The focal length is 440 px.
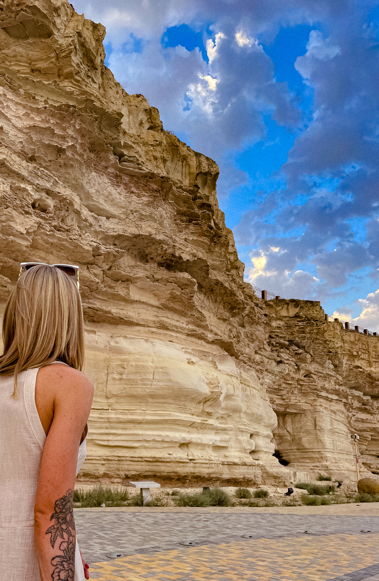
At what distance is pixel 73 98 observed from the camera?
14211 millimetres

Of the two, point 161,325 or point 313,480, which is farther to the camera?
point 313,480

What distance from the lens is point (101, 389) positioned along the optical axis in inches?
528

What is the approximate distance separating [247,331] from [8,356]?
860 inches

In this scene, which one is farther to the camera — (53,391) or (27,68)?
(27,68)

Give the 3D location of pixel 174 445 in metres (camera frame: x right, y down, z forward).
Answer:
(-0.47, 4.91, 13.77)

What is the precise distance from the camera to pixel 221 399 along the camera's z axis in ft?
55.2

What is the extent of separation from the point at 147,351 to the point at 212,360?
153 inches

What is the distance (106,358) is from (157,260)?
14.2 feet

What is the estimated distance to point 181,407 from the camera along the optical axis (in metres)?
14.6

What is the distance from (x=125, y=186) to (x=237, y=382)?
9319 mm

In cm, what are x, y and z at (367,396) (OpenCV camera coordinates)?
(1551, 920, 3784)

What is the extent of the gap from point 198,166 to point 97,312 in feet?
34.9

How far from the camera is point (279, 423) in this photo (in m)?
29.4

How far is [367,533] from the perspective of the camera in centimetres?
783

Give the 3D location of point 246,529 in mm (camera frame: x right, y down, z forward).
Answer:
(977, 4097, 7469)

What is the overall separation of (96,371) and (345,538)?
8547mm

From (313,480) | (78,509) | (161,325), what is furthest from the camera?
(313,480)

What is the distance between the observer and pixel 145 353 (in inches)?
565

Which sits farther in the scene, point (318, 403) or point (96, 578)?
point (318, 403)

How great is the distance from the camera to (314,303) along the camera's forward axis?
3278cm

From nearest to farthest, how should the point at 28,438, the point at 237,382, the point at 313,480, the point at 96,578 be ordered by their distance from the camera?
1. the point at 28,438
2. the point at 96,578
3. the point at 237,382
4. the point at 313,480

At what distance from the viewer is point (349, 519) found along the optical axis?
1009cm
